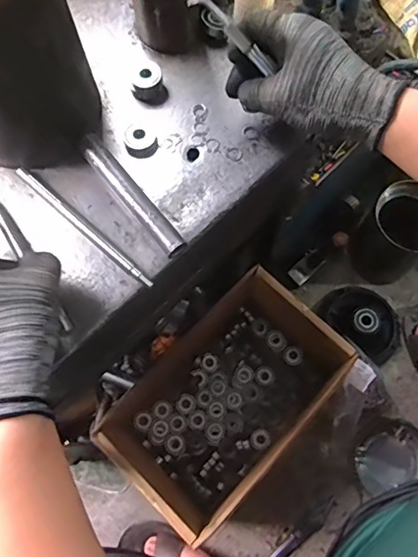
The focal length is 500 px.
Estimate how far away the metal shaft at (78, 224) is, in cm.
44.1
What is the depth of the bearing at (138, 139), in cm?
47.3
